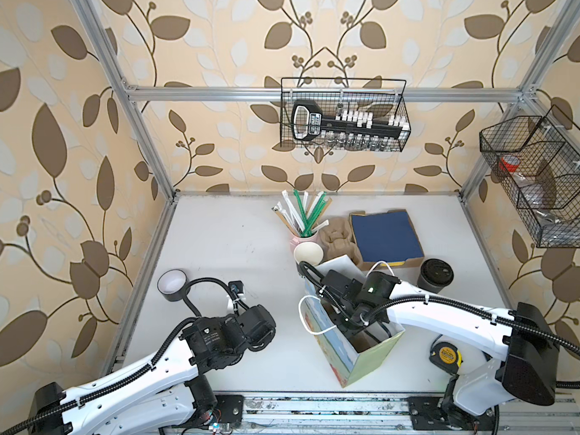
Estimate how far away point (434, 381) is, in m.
0.80
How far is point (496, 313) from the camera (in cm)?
45.5
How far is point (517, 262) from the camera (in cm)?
97.8
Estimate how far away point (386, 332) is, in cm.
62.3
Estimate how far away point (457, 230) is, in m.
1.11
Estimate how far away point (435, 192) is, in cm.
125.6
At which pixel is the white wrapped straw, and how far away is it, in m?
(296, 215), 0.985 m
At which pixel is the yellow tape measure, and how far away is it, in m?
(445, 355), 0.811 m
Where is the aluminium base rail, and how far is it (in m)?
(348, 434), 0.727 m
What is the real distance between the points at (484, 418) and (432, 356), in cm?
16.7
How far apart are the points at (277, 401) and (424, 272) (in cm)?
52.8
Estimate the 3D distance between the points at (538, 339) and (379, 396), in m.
0.43
